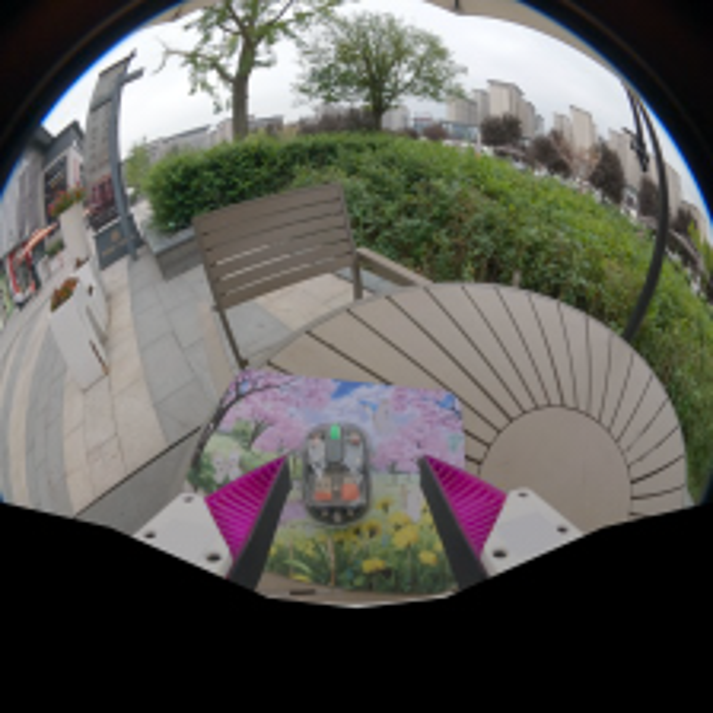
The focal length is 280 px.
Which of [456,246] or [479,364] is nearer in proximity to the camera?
[479,364]

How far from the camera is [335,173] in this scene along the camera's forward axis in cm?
214.6

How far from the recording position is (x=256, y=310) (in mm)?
1792

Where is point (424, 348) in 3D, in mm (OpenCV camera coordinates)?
(92, -9, 370)

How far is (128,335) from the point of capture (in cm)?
165.2

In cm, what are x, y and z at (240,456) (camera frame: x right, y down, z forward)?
(-11.8, 10.2, 25.1)

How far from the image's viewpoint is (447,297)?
1.516ft

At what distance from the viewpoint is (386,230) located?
212.4cm

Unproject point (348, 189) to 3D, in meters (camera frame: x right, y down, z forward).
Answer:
(-0.070, -1.410, 2.070)

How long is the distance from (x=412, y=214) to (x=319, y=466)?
7.113ft

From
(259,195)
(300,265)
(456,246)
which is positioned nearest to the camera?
(300,265)

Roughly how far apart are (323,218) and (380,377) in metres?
0.699

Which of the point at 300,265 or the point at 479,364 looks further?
the point at 300,265

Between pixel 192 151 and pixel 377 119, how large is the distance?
15.394 feet

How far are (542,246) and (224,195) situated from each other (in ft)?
10.122

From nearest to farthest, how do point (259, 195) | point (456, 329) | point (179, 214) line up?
point (456, 329) < point (179, 214) < point (259, 195)

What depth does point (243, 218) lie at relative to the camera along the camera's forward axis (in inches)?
27.89

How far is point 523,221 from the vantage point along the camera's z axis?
4.849ft

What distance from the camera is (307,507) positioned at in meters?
0.205

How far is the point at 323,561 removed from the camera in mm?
182

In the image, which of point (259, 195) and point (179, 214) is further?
point (259, 195)

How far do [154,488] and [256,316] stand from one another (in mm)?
1234

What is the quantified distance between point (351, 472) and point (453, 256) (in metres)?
1.832
